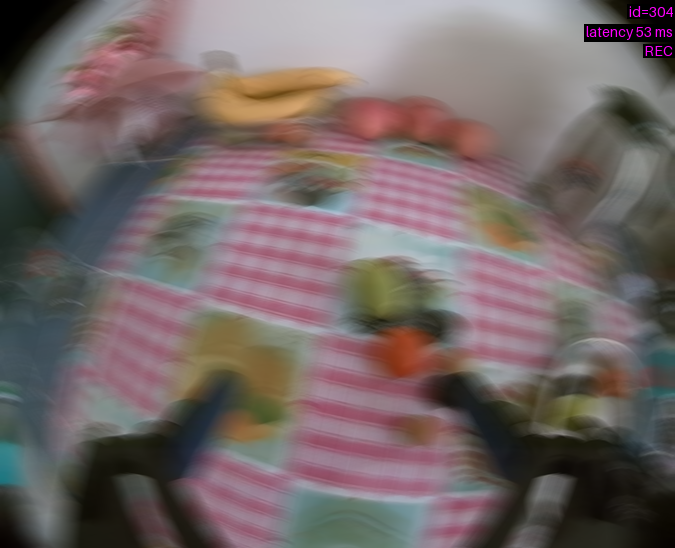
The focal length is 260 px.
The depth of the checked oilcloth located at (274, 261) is 23 centimeters.
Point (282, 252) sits 24 centimeters from the camera.
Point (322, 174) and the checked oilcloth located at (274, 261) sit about 13 centimeters from each other.
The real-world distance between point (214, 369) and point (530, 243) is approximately 38 centimeters.
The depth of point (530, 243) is 26 centimeters.
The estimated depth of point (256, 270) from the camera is 23 centimeters.
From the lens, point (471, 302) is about 23 centimeters away.
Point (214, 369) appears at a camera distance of 19 centimeters.
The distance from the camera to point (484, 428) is 7 centimeters.
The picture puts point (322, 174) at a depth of 29 centimeters.
